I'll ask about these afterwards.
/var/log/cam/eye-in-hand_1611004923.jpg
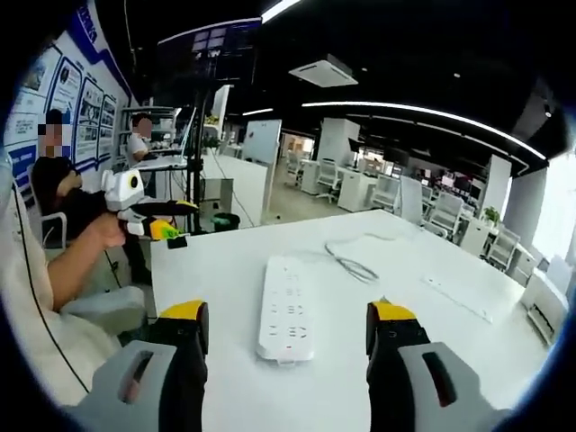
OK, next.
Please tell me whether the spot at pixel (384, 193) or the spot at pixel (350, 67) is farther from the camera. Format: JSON {"result": "spot at pixel (384, 193)"}
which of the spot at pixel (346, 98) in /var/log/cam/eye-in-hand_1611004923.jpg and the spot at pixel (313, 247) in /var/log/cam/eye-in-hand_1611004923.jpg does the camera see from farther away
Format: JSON {"result": "spot at pixel (346, 98) in /var/log/cam/eye-in-hand_1611004923.jpg"}
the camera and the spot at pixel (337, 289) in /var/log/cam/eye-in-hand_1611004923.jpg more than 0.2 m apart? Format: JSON {"result": true}
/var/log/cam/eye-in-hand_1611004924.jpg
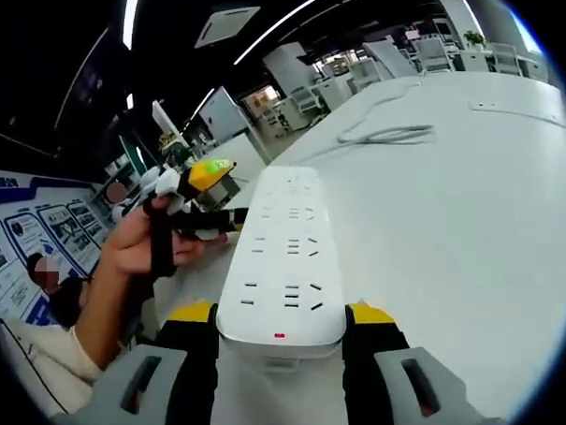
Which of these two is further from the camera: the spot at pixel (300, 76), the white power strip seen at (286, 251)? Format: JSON {"result": "spot at pixel (300, 76)"}
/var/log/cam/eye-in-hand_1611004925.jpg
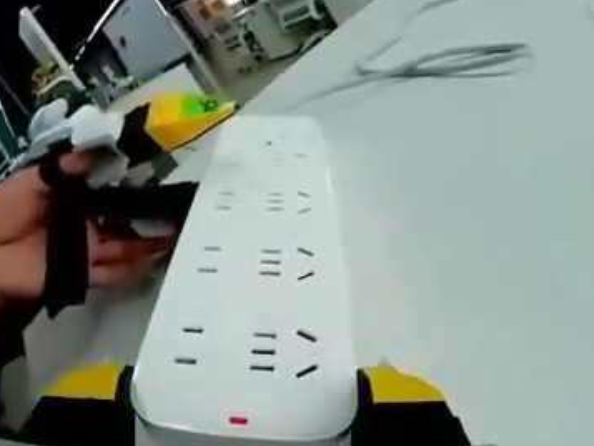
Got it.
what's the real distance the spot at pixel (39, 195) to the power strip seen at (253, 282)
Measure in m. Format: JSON {"result_m": 0.15}
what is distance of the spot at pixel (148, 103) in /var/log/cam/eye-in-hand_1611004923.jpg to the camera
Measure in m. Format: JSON {"result_m": 3.20}
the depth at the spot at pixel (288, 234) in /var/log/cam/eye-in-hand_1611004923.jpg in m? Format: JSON {"result_m": 0.57}
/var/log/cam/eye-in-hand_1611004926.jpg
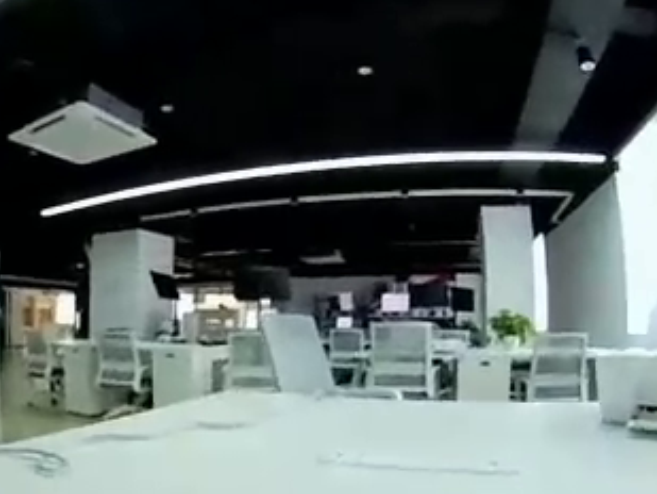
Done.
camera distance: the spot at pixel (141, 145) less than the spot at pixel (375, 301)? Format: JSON {"result": true}
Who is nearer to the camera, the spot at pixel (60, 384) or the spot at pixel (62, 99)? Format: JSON {"result": "spot at pixel (62, 99)"}
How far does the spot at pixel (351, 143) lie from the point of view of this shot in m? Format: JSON {"result_m": 4.25}
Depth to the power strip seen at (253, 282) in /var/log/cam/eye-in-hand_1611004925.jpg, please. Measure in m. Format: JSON {"result_m": 0.12}
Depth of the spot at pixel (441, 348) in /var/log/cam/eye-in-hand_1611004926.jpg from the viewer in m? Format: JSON {"result_m": 3.33}
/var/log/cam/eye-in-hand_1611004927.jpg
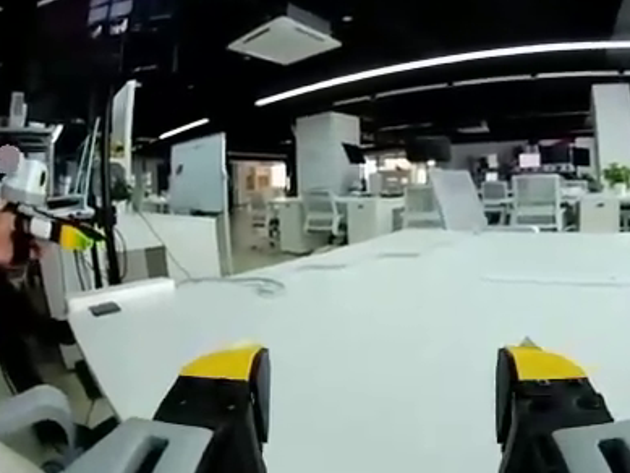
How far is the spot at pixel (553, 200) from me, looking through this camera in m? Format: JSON {"result_m": 2.48}
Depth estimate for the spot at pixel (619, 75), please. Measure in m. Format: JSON {"result_m": 3.10}
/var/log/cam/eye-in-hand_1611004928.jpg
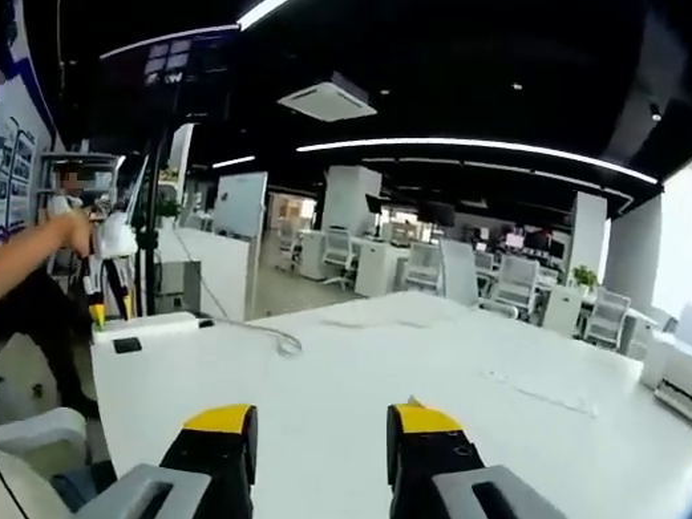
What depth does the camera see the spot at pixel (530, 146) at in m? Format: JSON {"result_m": 2.96}
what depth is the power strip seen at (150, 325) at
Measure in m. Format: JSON {"result_m": 0.42}
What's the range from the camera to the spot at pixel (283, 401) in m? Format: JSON {"result_m": 0.33}
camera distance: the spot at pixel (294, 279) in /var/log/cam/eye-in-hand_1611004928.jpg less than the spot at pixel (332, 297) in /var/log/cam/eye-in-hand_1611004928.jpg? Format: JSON {"result": false}
